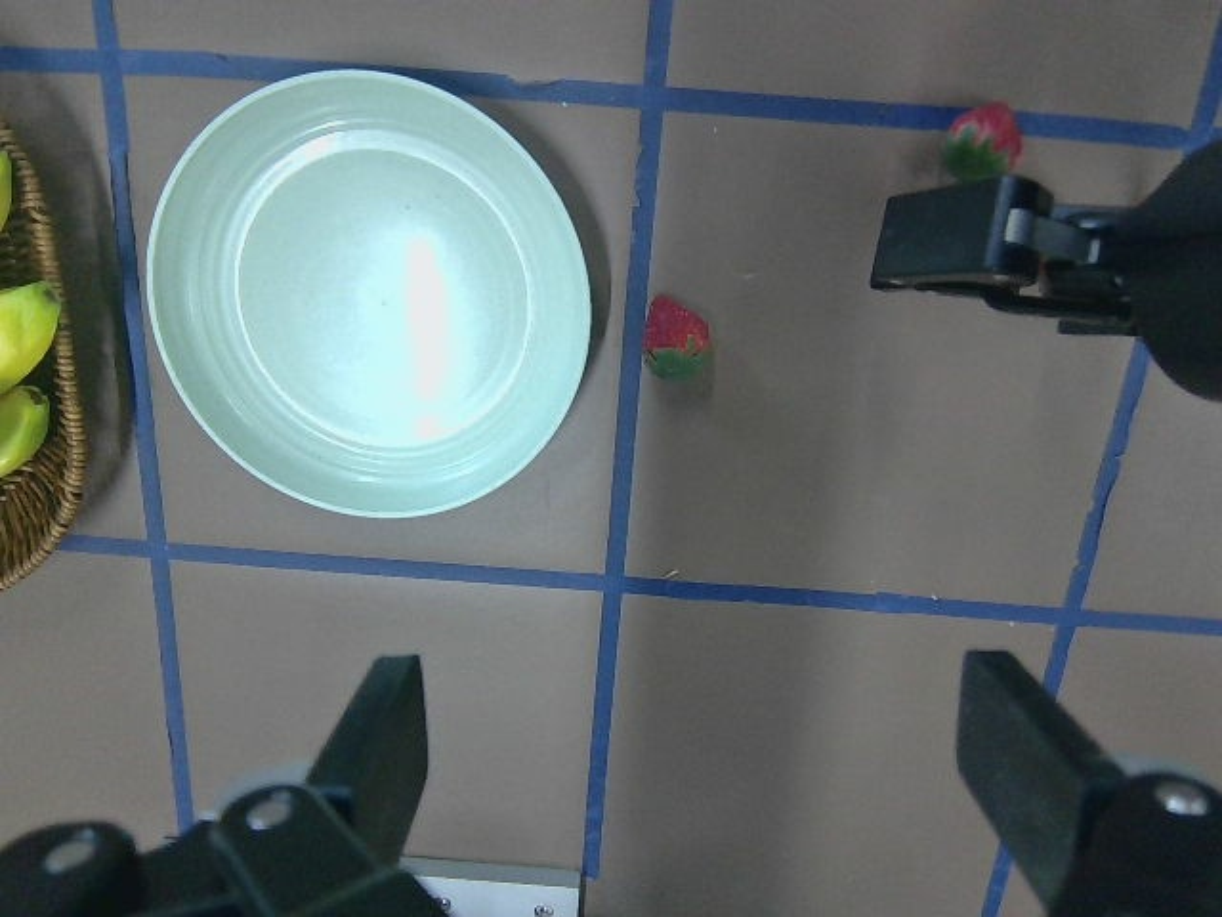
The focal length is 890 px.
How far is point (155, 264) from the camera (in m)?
0.390
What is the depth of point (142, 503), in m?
0.454
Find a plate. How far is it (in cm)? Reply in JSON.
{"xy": [371, 287], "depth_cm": 41.0}
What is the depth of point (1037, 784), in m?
0.117
